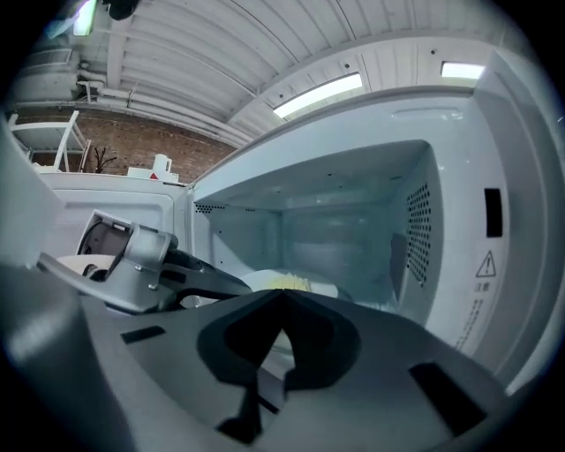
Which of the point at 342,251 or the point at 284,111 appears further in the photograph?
the point at 284,111

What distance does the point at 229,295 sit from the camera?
11.0 cm

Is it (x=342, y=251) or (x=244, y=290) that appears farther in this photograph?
(x=342, y=251)

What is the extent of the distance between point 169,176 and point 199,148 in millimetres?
933

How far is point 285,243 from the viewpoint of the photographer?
37.8 cm

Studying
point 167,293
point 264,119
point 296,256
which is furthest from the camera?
point 264,119

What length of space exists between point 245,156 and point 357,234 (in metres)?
0.270

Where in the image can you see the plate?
[260, 281]

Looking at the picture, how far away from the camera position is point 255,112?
1657 mm

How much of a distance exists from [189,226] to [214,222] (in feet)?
0.149

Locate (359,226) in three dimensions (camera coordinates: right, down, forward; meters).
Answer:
(0.168, 0.008, 0.269)

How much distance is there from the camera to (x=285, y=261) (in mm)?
377

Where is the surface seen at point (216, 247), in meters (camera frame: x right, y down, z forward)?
(-0.125, 0.047, 0.233)

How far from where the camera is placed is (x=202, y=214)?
0.667 feet

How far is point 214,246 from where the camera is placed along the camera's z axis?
0.230 meters

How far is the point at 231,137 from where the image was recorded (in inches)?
70.53

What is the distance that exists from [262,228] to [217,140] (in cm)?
224.0

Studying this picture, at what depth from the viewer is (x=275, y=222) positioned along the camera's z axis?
36.0 cm
